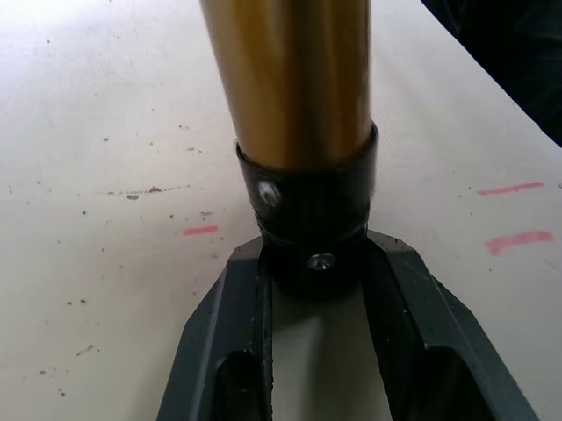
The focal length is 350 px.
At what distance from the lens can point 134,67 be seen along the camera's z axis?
17.6cm

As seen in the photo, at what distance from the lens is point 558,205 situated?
0.370 ft

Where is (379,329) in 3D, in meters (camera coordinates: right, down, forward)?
(0.021, 0.026, 0.074)

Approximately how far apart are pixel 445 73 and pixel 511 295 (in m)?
0.114

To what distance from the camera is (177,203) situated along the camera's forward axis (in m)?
0.118

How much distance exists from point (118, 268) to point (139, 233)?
0.013 metres

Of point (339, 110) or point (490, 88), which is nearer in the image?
point (339, 110)

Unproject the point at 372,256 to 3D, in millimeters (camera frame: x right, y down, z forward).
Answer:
(21, 11, 80)

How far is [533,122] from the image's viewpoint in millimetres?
140

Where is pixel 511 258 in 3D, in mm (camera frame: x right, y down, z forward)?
(68, 14, 101)

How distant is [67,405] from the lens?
8.0cm

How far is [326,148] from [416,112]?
0.334ft

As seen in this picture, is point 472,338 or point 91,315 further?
point 91,315

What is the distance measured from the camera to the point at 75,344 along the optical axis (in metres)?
0.089

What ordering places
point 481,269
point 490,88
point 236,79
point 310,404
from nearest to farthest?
1. point 236,79
2. point 310,404
3. point 481,269
4. point 490,88

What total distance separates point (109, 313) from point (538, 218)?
13.4 centimetres

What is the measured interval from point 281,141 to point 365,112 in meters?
0.018

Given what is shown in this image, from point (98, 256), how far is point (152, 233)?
1.7 cm

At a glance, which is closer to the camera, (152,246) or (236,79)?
(236,79)

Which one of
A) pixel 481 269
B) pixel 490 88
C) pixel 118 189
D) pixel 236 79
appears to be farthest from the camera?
pixel 490 88

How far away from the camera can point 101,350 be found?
8.8 cm

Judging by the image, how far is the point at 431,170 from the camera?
0.405 feet

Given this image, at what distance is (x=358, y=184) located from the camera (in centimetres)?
7.0
